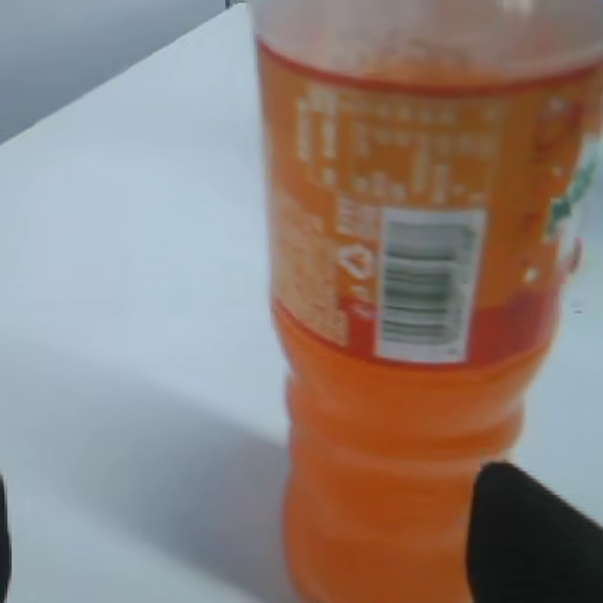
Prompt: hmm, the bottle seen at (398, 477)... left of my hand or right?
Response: right

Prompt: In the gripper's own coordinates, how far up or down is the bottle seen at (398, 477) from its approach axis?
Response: 21 mm down

